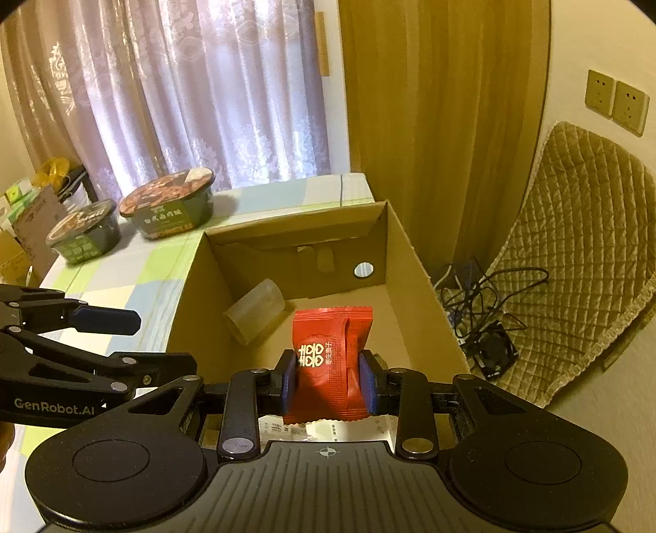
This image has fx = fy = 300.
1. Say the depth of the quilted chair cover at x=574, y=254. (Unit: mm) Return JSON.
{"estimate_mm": 469}
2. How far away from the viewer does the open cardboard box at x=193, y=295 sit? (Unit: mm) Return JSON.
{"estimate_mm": 280}
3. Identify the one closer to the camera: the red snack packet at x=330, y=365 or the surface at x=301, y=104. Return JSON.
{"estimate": "red snack packet at x=330, y=365"}
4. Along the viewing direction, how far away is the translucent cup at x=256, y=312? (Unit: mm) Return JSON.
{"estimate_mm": 358}
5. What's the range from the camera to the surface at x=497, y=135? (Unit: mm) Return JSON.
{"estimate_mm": 587}
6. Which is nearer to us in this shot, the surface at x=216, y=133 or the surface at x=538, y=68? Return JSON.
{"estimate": "surface at x=538, y=68"}
